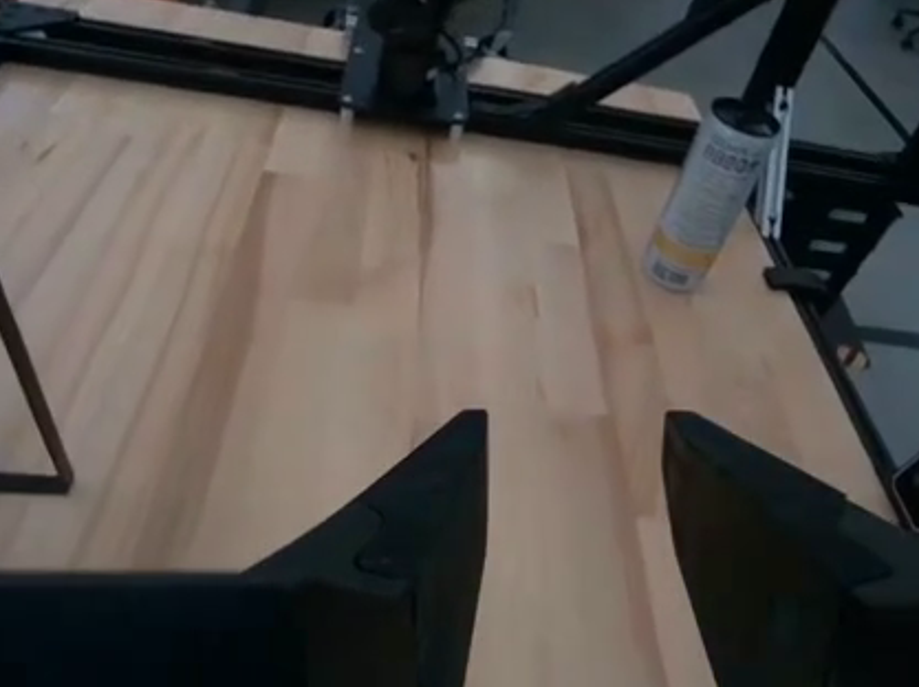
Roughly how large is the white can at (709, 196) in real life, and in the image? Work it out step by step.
Real span ~ 16.0 cm
Edge pixels: (670, 289), (748, 107)
Span in pixels = sqrt((748 - 670)**2 + (289 - 107)**2) = 198 px
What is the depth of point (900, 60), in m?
3.802
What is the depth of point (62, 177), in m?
0.551
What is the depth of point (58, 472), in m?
0.364
